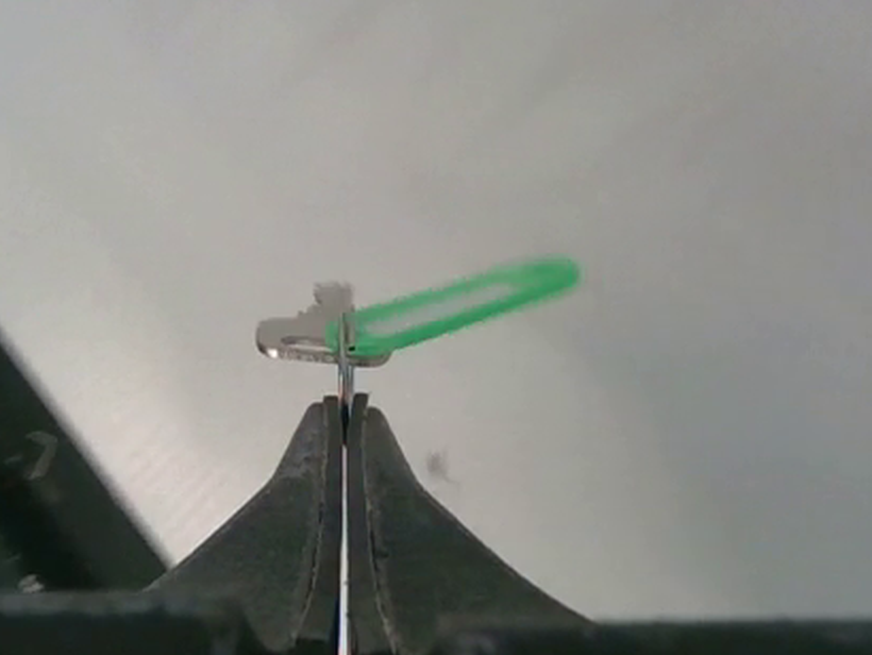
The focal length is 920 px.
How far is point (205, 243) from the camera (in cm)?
26.9
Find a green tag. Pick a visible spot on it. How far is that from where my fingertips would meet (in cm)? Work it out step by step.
Where the fingertips would meet: pixel (344, 425), depth ≈ 14.9 cm
Green tag: pixel (411, 320), depth ≈ 25.3 cm
Ahead = object depth - fingertip depth = 25.3 - 14.9 = 10.4 cm
Right of the fingertips ≈ 1.7 cm
Down from the fingertips ≈ -1.7 cm
Distance = √(ahead² + right² + down²) = √(10.4² + 1.7² + (-1.7)²) = 10.7 cm
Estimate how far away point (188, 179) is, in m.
0.273
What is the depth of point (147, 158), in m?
0.277
